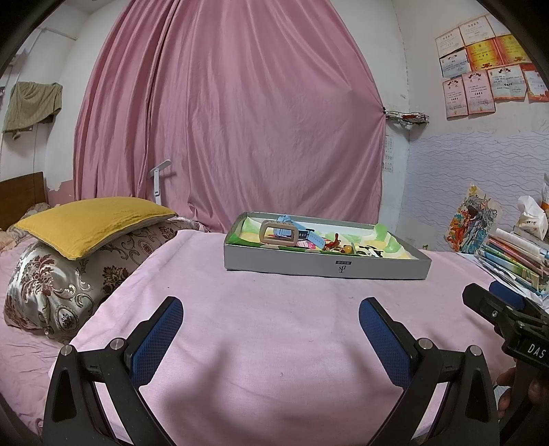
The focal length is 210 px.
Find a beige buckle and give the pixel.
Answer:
(279, 233)

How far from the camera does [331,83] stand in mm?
1040

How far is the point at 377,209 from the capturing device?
1.334 meters

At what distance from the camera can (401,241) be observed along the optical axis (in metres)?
0.399

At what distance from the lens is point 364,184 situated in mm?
1275

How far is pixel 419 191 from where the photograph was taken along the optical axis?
1143mm

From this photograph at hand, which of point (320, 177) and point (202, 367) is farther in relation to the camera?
point (320, 177)

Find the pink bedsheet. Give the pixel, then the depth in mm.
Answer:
(275, 326), 191 mm

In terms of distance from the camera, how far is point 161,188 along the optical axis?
1.282m

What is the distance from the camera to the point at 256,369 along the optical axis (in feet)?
0.460

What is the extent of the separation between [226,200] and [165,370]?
1.282 metres

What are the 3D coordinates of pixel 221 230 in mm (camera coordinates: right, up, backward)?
(-329, 63, -1383)

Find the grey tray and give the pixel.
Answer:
[323, 266]

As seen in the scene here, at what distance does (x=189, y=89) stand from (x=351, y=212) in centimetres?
137.0

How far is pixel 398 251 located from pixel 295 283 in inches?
10.75

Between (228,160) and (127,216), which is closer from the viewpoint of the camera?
(127,216)

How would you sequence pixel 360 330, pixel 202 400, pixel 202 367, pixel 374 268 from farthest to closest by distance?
pixel 374 268 → pixel 360 330 → pixel 202 367 → pixel 202 400

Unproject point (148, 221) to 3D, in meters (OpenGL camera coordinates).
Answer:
(-0.445, 0.064, -0.673)

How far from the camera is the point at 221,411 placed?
3.94 inches

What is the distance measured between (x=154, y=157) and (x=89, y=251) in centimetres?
111.5
